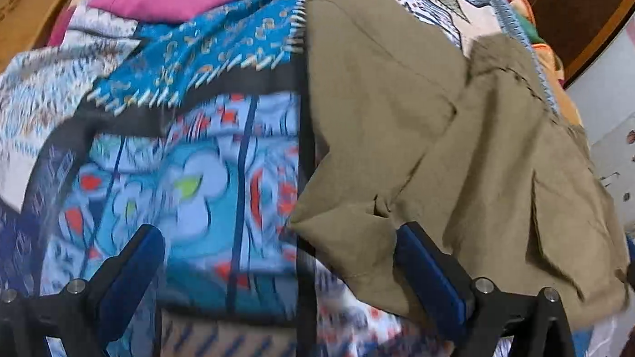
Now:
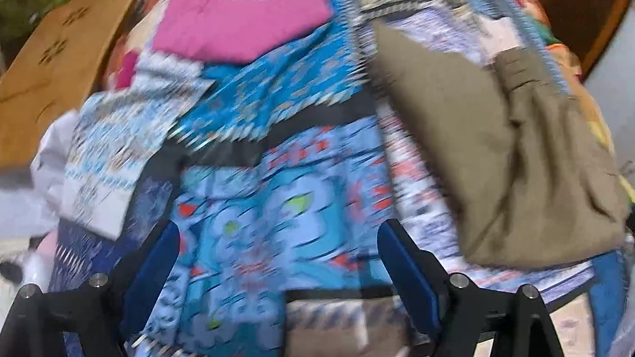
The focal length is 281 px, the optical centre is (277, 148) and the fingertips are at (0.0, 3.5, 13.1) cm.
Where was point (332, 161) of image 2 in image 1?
[233, 137]
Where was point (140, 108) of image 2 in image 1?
[62, 68]
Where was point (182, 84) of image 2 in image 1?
[108, 44]
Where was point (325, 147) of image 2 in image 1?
[230, 120]
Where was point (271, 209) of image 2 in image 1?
[161, 190]
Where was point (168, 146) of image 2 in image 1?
[82, 111]
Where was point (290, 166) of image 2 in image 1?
[189, 139]
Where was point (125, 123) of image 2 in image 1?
[45, 84]
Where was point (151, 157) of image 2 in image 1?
[62, 122]
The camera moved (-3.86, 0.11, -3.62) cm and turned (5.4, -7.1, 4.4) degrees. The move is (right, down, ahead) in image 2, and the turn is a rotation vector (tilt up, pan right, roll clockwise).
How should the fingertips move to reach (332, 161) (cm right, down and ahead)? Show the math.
In image 1: (233, 137)
Lens distortion: small
Corrected for the turn = (233, 137) rotated by (-5.4, 7.1, -4.4) degrees = (268, 166)
Shift in x = 268 - 332 = -64 px
Pixels from centre = 268 - 277 = -9 px
Depth = (focal length * move right - pixels from centre * move ahead) / shift = (281 * (-3.86) - (-9) * (-3.62)) / (-64) = (-1084.66 - 32.58) / (-64) = -1117.24 / (-64) = 17.5 cm
Right of the camera = (x - centre x) * depth / focal length = (332 - 277) * 17.5 / 281 = 3.4 cm
Down from the camera = (y - centre y) * depth / focal length = (161 - 148) * 17.5 / 281 = 0.8 cm
From the fingertips = (right, down, depth) - fingertips = (3.4, 0.8, 17.5) - (0.0, 3.5, 13.1) = (3.4, -2.7, 4.4) cm
Between the fingers? no
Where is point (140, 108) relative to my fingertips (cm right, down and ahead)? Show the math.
In image 1: (62, 68)
Lens distortion: too large to triangulate
Depth ~ 26.5 cm
Right of the camera ~ -14.3 cm
Down from the camera ~ -4.1 cm
From the fingertips = (right, down, depth) - fingertips = (-14.3, -4.1, 26.5) - (0.0, 3.5, 13.1) = (-14.3, -7.6, 13.4) cm
Between the fingers? no
